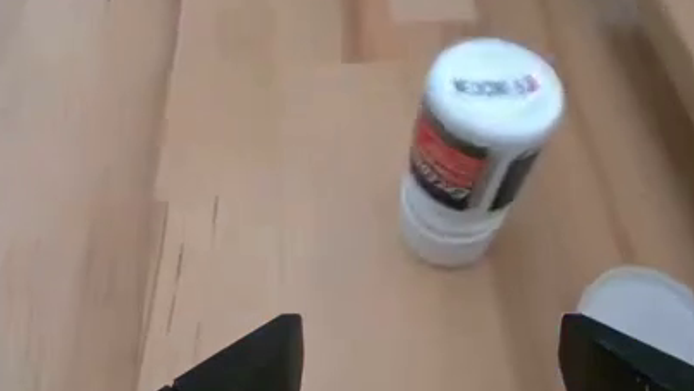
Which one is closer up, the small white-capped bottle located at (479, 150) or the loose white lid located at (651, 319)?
The small white-capped bottle
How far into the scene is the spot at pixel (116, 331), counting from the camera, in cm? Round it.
17 centimetres
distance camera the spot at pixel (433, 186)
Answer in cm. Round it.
14 centimetres
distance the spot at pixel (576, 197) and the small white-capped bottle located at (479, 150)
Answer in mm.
88 millimetres
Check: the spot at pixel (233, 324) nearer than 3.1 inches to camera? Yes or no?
No
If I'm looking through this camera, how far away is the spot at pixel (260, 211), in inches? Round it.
8 inches
